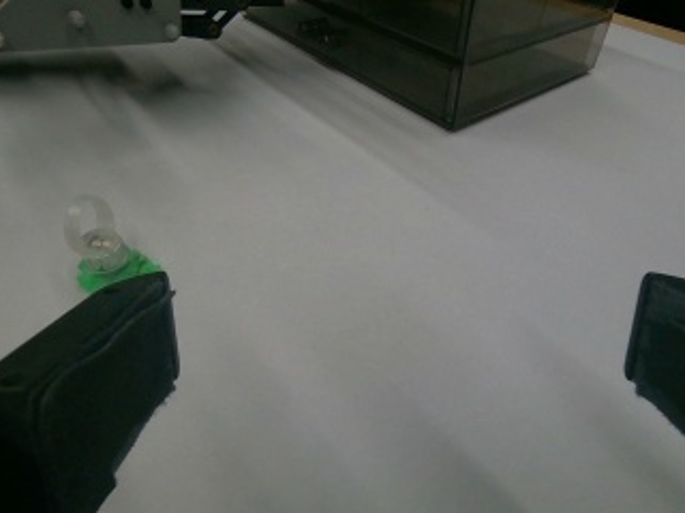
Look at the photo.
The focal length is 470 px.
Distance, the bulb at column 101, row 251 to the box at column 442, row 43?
0.177 meters.
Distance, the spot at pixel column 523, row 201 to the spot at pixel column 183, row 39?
0.278 meters.
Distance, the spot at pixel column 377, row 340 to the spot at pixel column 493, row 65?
0.165 meters.
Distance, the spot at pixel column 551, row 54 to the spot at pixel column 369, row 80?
0.105 meters.
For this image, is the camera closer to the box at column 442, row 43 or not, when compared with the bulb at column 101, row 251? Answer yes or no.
No.
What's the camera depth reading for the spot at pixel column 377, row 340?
0.150 meters.
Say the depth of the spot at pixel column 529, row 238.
0.186 meters.
